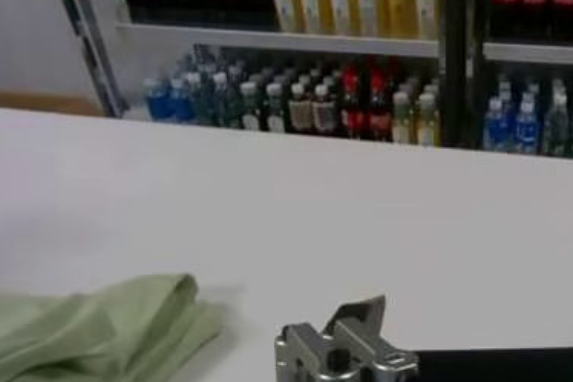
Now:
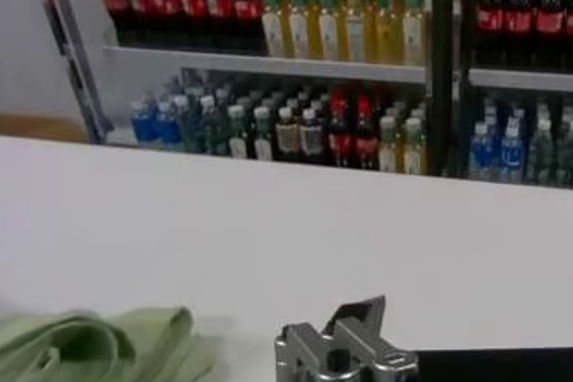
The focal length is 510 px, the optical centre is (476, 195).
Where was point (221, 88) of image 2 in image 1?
[233, 65]
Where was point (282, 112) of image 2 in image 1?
[295, 89]
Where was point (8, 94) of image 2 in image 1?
[26, 73]
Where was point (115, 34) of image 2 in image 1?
[127, 11]
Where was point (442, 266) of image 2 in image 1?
[456, 238]
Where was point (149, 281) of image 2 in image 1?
[160, 252]
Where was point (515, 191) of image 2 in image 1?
[533, 162]
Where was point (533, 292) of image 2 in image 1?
[550, 264]
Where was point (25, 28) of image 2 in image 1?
[40, 7]
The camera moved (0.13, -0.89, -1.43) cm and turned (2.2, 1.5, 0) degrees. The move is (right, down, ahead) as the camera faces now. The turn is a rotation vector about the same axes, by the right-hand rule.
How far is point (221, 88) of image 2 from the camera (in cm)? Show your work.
In image 1: (233, 65)
Lens distortion: small
Corrected for the turn = (233, 65) rotated by (-2.2, -1.5, 0) degrees = (219, 84)
Parallax in y = 84 - 88 = -4 px, too small to triangulate
Depth by eye ≈ 150.6 cm
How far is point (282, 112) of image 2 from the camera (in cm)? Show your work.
In image 1: (295, 89)
Lens distortion: small
Corrected for the turn = (295, 89) rotated by (-2.2, -1.5, 0) degrees = (281, 108)
Parallax in y = 108 - 112 = -4 px, too small to triangulate
Depth by eye ≈ 138.6 cm
